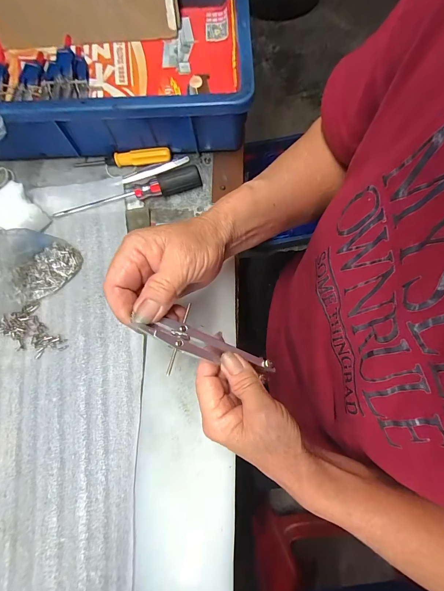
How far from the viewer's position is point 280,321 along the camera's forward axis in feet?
1.18

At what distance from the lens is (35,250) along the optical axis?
0.34 metres

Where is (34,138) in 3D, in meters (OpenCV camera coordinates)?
(-0.210, -0.172, 0.373)

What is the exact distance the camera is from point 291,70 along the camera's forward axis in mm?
1479

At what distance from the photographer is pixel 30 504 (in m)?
0.26

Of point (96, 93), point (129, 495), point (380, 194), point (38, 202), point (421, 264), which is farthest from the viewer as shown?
point (96, 93)

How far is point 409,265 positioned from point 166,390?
232 millimetres

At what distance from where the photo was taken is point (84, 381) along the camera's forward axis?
0.30 meters

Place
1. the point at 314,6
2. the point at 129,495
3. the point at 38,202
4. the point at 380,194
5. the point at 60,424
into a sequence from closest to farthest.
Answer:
the point at 380,194, the point at 129,495, the point at 60,424, the point at 38,202, the point at 314,6

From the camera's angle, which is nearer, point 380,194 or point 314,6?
point 380,194

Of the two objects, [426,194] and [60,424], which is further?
[60,424]

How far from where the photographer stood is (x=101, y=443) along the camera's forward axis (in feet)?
0.90

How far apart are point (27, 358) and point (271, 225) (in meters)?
0.29

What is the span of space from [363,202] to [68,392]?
1.027 ft

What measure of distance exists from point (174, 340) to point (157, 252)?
62 millimetres

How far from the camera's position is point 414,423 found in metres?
0.16

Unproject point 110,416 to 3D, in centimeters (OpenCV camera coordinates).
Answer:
(-11.0, 12.3, 28.2)

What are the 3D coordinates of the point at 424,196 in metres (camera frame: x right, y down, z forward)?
(0.105, -0.049, 0.148)

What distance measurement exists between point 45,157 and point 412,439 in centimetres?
49.8

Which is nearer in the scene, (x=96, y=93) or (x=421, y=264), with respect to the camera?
(x=421, y=264)

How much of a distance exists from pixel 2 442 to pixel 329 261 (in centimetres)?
34.6

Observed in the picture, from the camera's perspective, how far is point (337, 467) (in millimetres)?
201

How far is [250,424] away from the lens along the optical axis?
18.9cm
